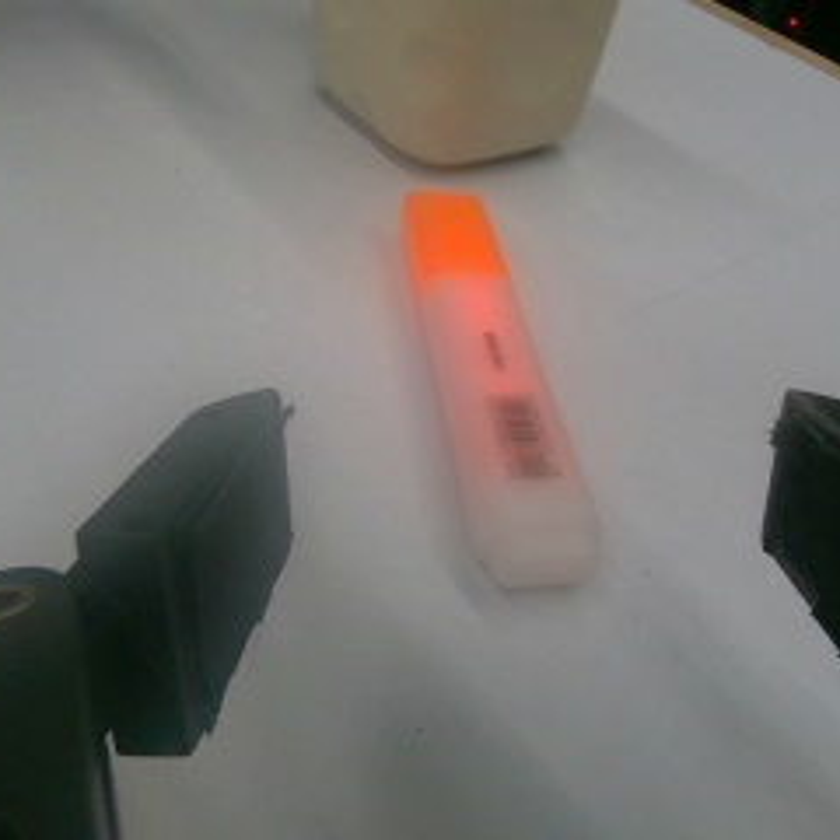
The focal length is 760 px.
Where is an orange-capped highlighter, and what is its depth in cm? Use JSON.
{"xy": [523, 488], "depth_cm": 14.6}
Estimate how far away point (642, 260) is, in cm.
24.2
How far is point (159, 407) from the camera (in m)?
0.16
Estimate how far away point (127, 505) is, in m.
0.07
